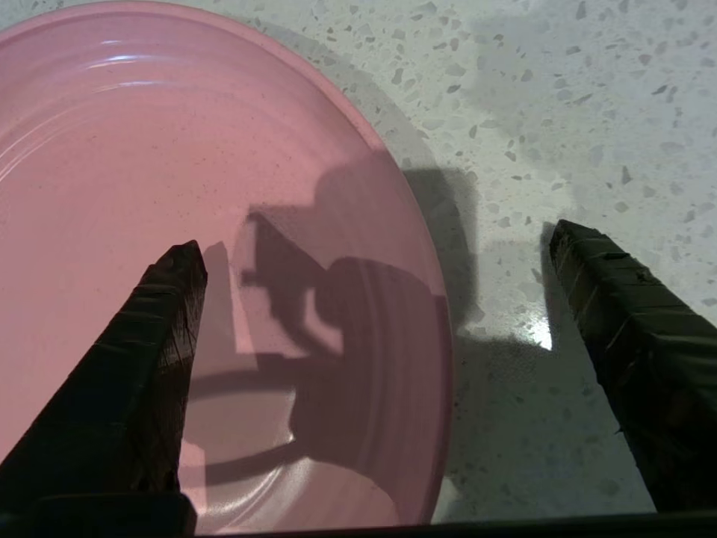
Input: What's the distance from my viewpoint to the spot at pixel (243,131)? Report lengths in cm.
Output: It's about 14.0 cm away.
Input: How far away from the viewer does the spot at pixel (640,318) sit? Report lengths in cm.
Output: 8.3 cm.
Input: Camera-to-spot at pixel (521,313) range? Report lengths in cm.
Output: Close to 12.4 cm.
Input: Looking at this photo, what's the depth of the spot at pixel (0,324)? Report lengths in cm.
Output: It's 16.1 cm away.
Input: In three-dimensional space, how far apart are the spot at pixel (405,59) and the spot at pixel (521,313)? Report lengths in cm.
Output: Looks like 7.5 cm.
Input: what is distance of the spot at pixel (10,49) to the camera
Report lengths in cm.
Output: I'd estimate 14.4 cm.
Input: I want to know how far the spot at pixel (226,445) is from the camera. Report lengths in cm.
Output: Estimated at 13.7 cm.
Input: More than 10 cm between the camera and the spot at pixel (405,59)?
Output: Yep.
